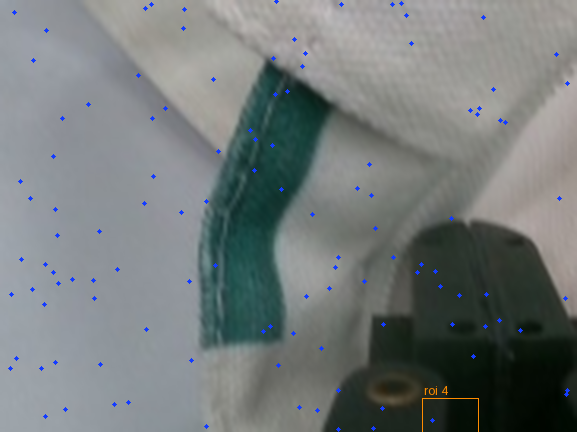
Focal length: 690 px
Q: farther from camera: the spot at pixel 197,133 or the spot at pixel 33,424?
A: The spot at pixel 197,133
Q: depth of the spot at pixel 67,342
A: 156 mm
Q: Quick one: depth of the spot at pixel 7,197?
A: 168 mm
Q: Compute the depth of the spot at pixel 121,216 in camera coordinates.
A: 167 mm
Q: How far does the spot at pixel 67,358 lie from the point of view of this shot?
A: 155 mm
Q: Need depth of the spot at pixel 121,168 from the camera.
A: 172 mm
